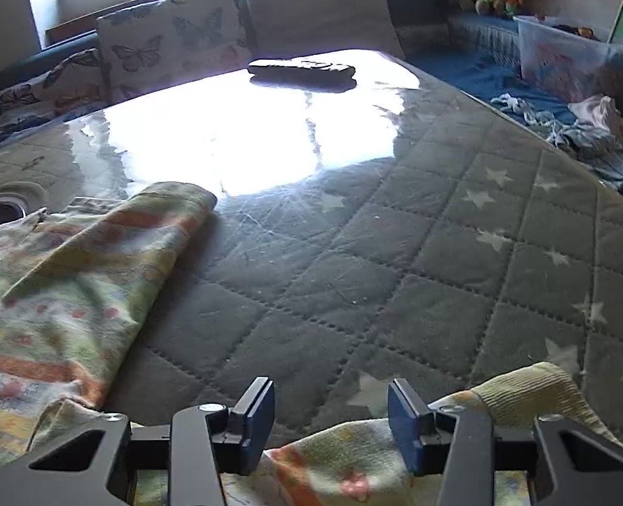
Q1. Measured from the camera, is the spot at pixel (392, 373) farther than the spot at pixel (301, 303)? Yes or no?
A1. no

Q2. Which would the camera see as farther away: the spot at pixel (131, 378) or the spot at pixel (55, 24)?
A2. the spot at pixel (55, 24)

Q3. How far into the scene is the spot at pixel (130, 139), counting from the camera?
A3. about 47.2 centimetres

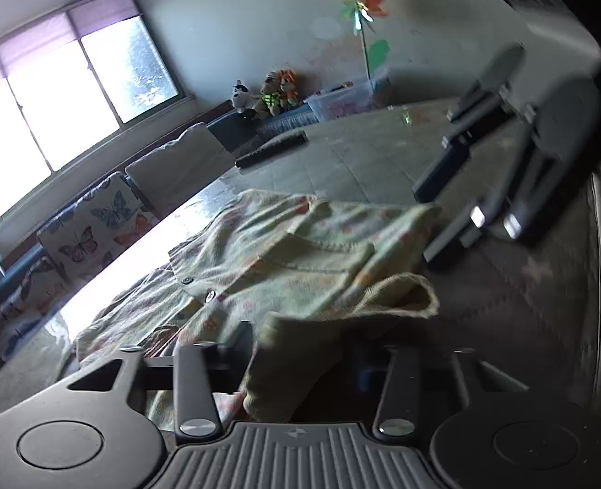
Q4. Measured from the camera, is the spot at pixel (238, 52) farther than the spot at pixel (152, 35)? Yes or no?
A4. no

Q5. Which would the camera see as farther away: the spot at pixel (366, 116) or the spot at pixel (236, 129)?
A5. the spot at pixel (236, 129)

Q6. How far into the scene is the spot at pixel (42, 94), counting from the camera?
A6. about 194.1 centimetres

